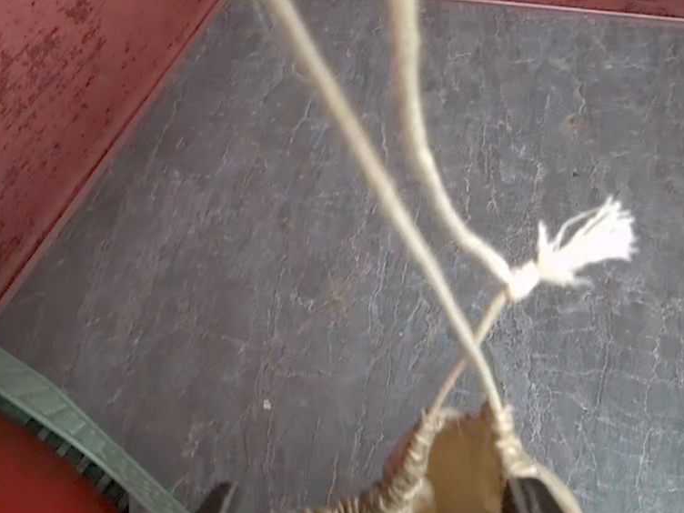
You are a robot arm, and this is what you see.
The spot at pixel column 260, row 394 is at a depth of 19.4 in.
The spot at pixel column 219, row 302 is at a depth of 21.3 in.
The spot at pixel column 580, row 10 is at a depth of 24.7 in.
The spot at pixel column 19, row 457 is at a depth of 14.1 in.
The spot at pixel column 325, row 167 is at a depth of 23.1 in.
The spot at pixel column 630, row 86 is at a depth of 21.7 in.
